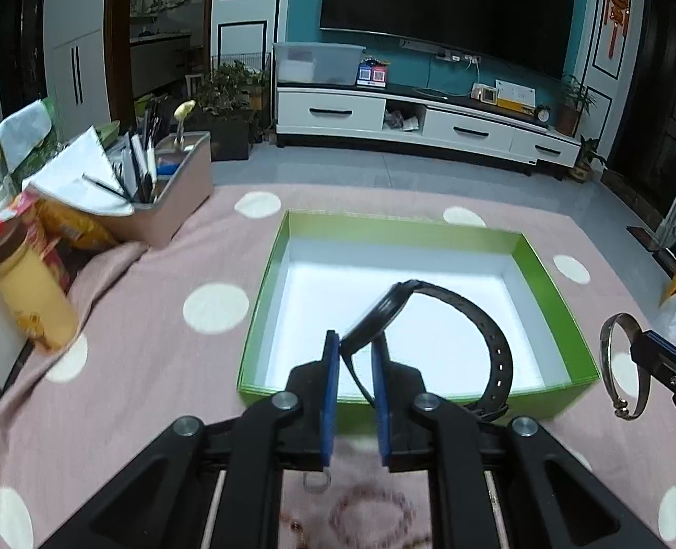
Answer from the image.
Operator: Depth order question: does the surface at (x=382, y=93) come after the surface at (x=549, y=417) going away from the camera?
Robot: Yep
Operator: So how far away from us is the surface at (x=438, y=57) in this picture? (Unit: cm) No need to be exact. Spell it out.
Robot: One hundred sixty-one centimetres
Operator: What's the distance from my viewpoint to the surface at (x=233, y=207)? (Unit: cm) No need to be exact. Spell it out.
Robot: Forty-six centimetres
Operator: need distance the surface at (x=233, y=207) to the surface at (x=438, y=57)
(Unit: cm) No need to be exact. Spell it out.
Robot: One hundred eighty-nine centimetres
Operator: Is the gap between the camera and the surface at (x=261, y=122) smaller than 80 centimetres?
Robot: Nope
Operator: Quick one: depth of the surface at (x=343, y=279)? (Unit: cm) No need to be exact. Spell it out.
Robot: Thirty-six centimetres
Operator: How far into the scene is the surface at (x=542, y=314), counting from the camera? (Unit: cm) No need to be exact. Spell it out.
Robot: Twenty-eight centimetres
